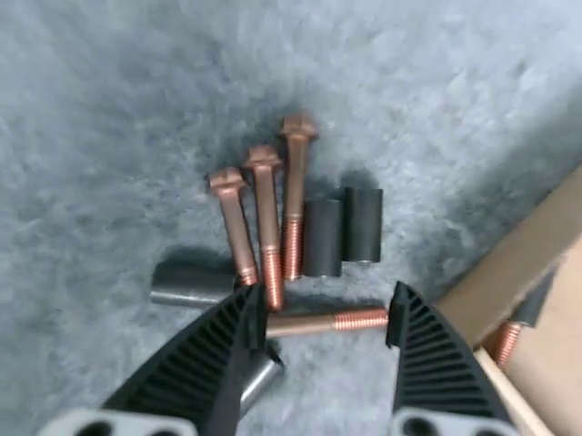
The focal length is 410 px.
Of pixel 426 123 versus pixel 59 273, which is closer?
pixel 59 273

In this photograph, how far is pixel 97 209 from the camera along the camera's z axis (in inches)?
6.91

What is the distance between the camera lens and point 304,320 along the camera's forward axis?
0.174 m

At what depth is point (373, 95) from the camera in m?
0.194

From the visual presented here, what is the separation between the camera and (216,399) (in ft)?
0.274

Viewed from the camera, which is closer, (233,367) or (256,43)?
(233,367)

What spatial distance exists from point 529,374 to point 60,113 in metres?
0.241

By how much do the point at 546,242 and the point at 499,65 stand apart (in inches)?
3.68

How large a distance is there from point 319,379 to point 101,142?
0.140 m

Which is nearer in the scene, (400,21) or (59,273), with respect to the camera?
(59,273)

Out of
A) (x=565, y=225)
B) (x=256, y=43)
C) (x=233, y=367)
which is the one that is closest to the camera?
(x=233, y=367)

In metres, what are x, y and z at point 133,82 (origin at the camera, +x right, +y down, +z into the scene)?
(-0.074, -0.060, 0.180)

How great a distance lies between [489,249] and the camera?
0.195 m

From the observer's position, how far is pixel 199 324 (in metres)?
0.102

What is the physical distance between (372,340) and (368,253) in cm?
4.2

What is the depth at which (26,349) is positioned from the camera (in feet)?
0.555

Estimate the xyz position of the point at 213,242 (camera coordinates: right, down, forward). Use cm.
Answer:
(-3.9, 1.1, 18.0)

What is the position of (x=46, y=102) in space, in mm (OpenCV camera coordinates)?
(-109, -50, 176)

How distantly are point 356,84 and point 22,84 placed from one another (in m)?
0.146

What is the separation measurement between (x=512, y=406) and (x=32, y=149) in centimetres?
21.0

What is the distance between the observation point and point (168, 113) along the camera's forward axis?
181 millimetres

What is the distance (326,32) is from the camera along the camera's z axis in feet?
0.633

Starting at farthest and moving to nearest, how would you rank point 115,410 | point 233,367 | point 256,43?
point 256,43 > point 233,367 > point 115,410
